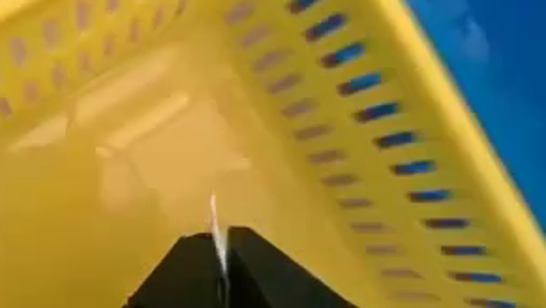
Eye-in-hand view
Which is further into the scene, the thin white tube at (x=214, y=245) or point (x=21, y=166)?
Point (x=21, y=166).
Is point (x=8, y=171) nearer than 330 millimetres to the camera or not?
yep
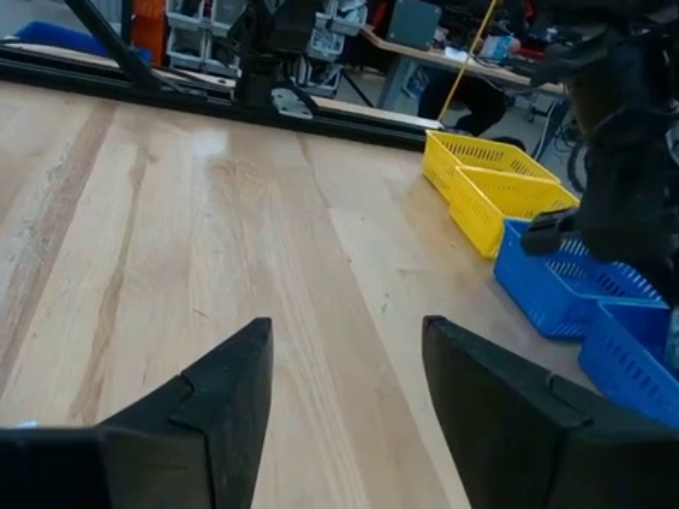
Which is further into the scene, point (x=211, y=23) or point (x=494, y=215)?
Point (x=211, y=23).
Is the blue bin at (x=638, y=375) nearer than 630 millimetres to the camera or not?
yep
